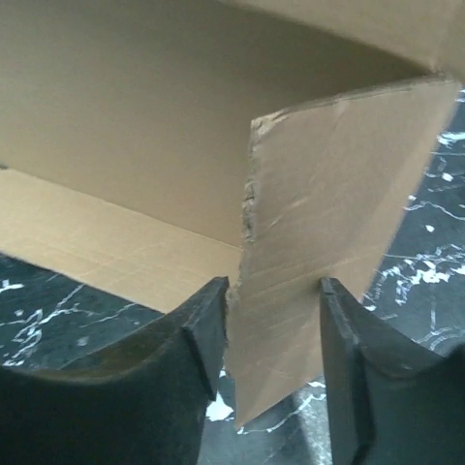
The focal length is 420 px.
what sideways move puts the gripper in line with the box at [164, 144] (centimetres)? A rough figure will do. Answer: 6cm to the left
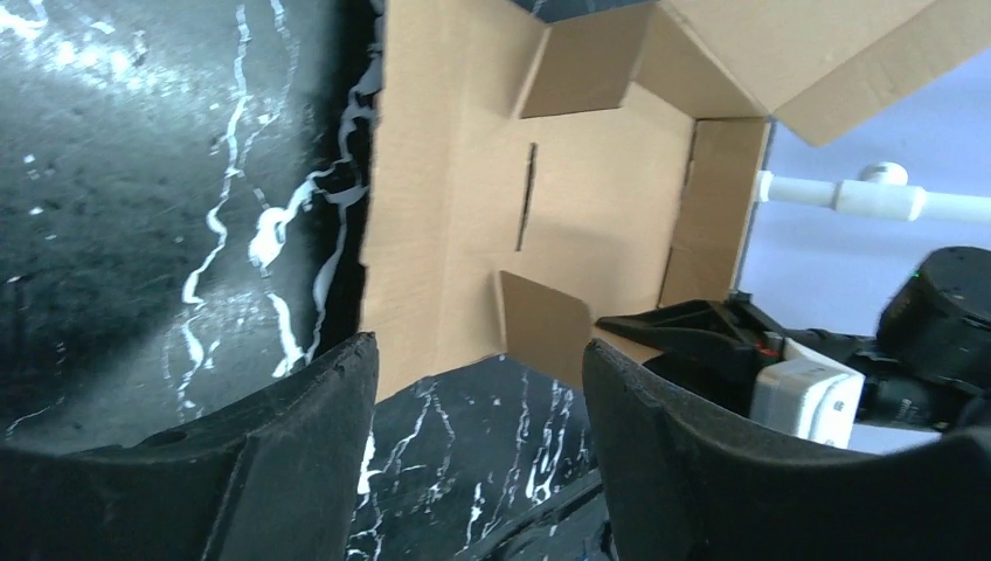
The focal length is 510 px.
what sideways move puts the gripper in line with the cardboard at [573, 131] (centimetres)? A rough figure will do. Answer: 5cm to the right
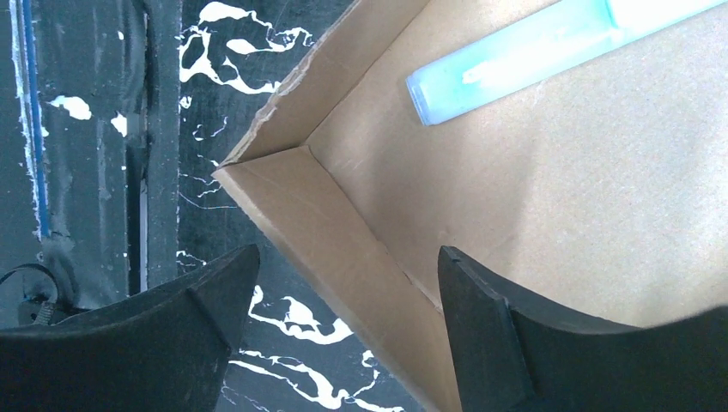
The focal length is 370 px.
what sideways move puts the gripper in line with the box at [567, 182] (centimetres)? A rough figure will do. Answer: 9cm to the right
